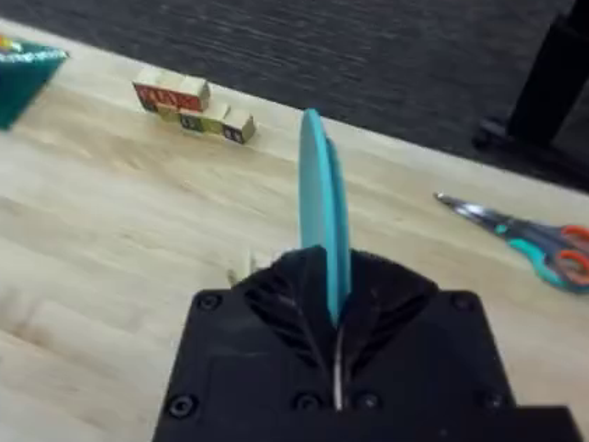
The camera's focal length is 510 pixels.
Q: quick q: the spot at (399, 34) under 180 inches from the cam?
[A] Yes
[B] No
A: [A] Yes
Q: The spot at (160, 77) vs the spot at (228, 62): is the first one farther from the camera?
[A] Yes
[B] No
A: [B] No
Q: What's the distance from my viewpoint to the spot at (171, 189)?
[A] 26 inches
[B] 82 inches
[C] 46 inches
A: [A] 26 inches
Q: ok so the spot at (523, 140) and the spot at (444, 267), which one is further away from the camera in this shot
[A] the spot at (523, 140)
[B] the spot at (444, 267)
A: [A] the spot at (523, 140)
Q: What's the range from the camera to the spot at (4, 178)?
[A] 26 inches
[B] 17 inches
[C] 11 inches
[D] 7 inches
A: [A] 26 inches
Q: Determine the distance from the spot at (228, 62) to the spot at (160, 77).
[A] 27 inches
[B] 90 inches
[C] 60 inches
[D] 40 inches
A: [C] 60 inches
Q: Estimate, in the real 3D scene, the distance from the spot at (171, 189) to the spot at (4, 178).
[A] 2 inches
[B] 4 inches
[C] 8 inches
A: [C] 8 inches
